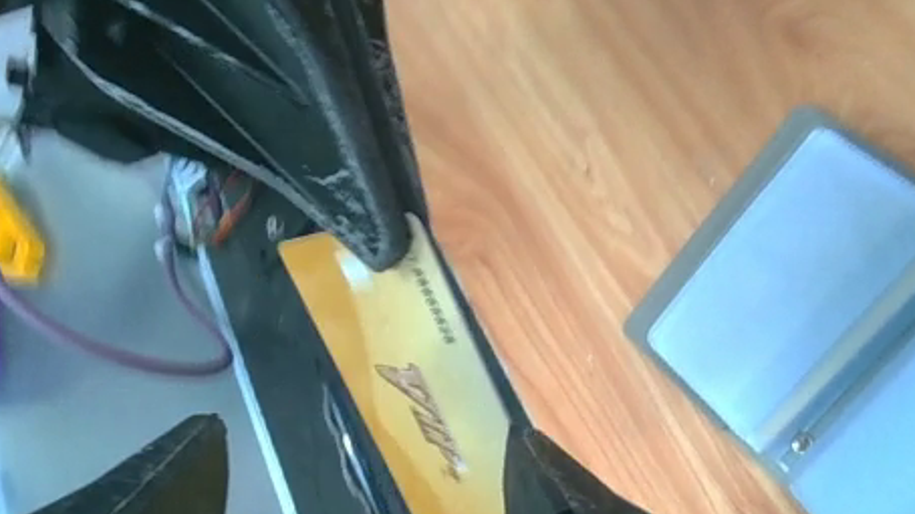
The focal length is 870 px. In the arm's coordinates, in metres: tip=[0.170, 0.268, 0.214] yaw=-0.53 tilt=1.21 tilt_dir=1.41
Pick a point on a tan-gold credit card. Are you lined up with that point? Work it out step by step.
Tan-gold credit card: at (420, 396)
Spot straight below the gripper: (783, 465)
Error right in the picture ≈ -0.026 m
Error up in the picture ≈ 0.013 m
Picture right, in the arm's axes = (cos(yaw), sin(yaw)) = (cos(-0.53), sin(-0.53)) = (0.863, -0.506)
Picture up, in the arm's axes = (-sin(yaw), cos(yaw)) = (0.506, 0.863)
Move = error right × picture right + error up × picture up = -0.026 × (0.863, -0.506) + 0.013 × (0.506, 0.863) = (-0.016, 0.024) m
Goal = tip + move = (0.170, 0.268) + (-0.016, 0.024) = (0.154, 0.292) m
Distance to move = √((-0.016)² + 0.024²) = 0.029 m
Lined up (within 0.02 m)? 0.029 ≥ 0.02, so no
